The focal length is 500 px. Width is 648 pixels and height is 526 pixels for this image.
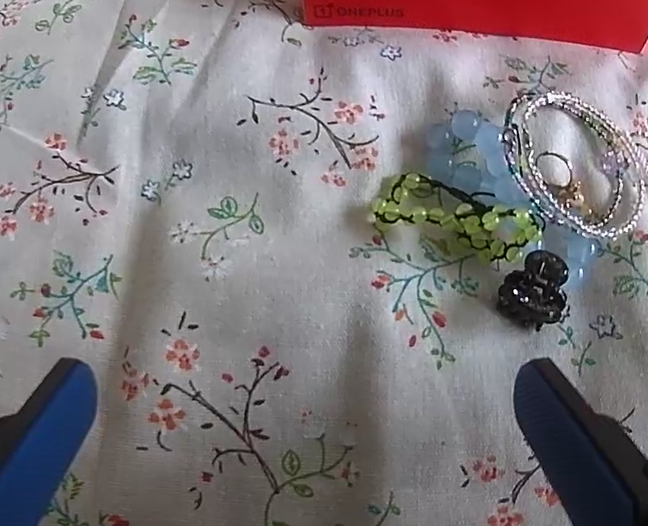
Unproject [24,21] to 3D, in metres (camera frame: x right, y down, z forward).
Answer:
(-0.171, -0.136, 0.221)

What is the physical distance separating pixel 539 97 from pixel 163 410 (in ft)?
0.60

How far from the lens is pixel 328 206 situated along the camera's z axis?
0.18 meters

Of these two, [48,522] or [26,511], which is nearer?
[26,511]

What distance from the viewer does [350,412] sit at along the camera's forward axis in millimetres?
147

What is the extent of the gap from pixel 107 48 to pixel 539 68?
203mm

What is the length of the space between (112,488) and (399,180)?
0.15 m

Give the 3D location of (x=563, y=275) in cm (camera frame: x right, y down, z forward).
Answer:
(8.0, 0.5, 15.2)

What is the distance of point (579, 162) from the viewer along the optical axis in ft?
0.59

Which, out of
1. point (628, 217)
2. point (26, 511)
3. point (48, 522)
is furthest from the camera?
point (628, 217)

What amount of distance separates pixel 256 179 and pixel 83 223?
0.07 metres

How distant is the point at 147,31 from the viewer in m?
0.21

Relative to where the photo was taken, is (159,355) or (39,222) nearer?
(159,355)

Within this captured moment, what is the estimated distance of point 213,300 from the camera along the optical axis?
0.16 m

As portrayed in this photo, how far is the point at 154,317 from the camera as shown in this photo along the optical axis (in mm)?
159

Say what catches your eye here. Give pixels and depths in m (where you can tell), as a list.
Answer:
- pale blue bead bracelet [463, 156]
- green bead bracelet [444, 217]
- floral sheet [80, 200]: 0.179 m
- clear beaded bracelet [577, 171]

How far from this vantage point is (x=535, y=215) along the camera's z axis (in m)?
0.17

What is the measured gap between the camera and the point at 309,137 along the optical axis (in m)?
0.18
